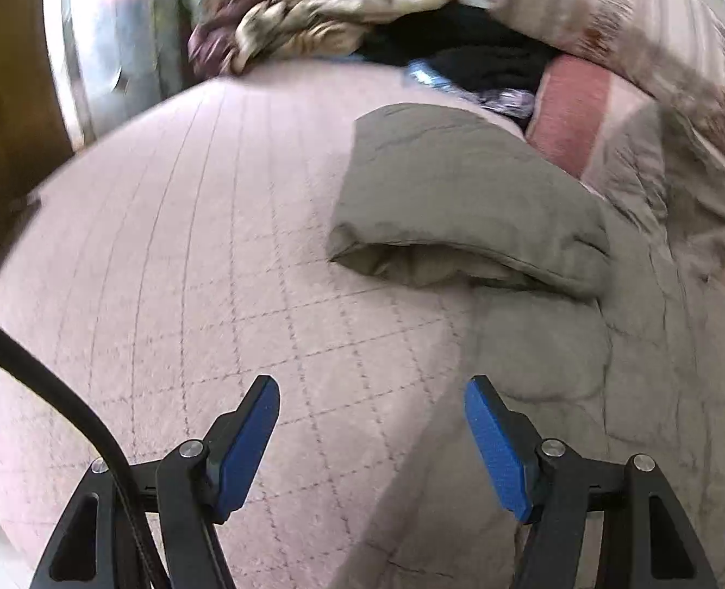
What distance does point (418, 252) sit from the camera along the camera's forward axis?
22.6 cm

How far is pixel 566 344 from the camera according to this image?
0.577ft

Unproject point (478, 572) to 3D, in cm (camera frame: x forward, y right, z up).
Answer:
(9.5, 4.6, -11.4)

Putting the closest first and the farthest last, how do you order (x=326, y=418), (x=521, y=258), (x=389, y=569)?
(x=389, y=569)
(x=326, y=418)
(x=521, y=258)

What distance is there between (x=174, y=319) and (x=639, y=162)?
53.1 centimetres

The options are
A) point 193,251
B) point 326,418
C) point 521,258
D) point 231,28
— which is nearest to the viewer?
point 326,418

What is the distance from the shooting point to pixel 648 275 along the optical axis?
0.847ft

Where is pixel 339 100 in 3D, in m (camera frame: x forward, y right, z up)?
(0.419, -0.035, 0.275)

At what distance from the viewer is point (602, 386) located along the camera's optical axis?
0.166m

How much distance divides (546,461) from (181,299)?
0.706 feet

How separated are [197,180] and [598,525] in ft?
1.320

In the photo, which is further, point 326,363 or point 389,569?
point 326,363

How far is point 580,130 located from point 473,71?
0.213 meters

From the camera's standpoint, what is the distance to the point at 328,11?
17.13 inches

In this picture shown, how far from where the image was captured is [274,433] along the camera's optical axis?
15.8 cm

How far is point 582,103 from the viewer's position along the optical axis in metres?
0.395

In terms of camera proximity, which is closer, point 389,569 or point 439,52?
point 389,569

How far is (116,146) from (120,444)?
0.381 m

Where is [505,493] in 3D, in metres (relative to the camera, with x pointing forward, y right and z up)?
(0.069, 0.036, -0.051)

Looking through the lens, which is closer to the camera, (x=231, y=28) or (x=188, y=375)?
(x=188, y=375)

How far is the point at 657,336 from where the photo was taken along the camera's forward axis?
8.14 inches

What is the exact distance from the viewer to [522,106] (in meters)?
0.478

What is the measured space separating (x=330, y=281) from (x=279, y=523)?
0.505 feet
